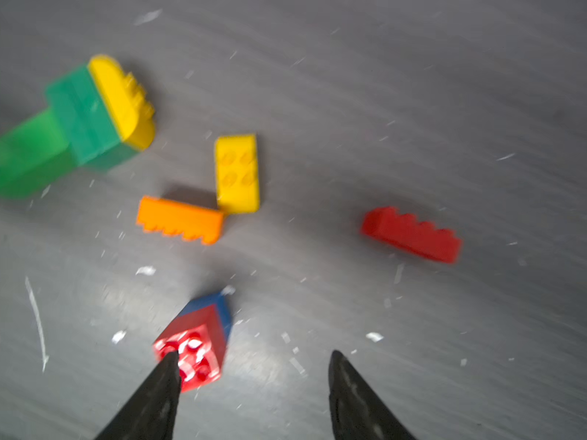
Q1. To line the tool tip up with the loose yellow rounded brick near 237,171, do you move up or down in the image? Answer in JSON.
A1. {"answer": "up"}

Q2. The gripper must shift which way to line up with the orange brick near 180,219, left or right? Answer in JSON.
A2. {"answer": "left"}

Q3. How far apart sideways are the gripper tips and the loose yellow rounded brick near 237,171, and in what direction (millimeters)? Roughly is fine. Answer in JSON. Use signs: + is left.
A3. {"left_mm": 19}

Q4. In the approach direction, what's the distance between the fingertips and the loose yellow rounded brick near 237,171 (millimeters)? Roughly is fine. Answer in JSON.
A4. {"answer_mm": 130}

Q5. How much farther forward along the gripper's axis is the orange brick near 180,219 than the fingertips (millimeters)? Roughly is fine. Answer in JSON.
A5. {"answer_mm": 104}

